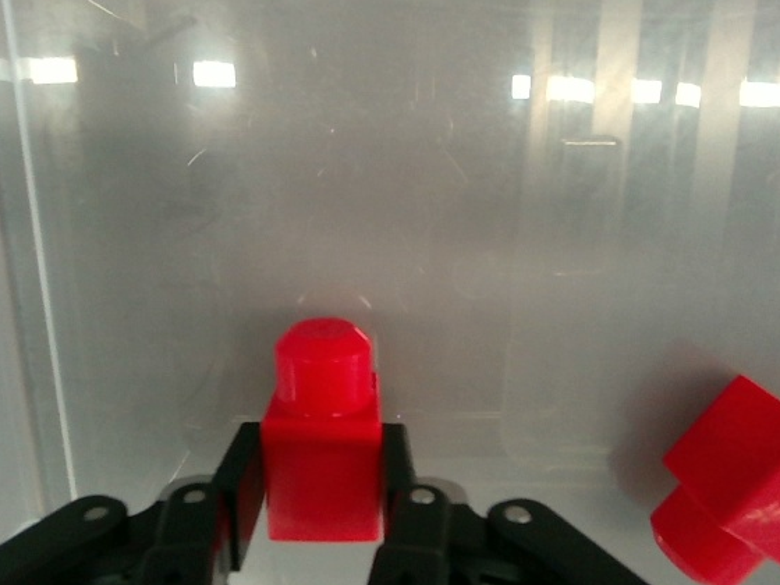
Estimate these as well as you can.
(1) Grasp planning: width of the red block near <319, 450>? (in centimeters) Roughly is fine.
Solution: I'd estimate 3 cm.
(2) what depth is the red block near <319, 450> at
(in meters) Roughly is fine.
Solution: 0.14 m.
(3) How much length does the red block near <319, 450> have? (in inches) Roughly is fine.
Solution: It comes to about 2 in.
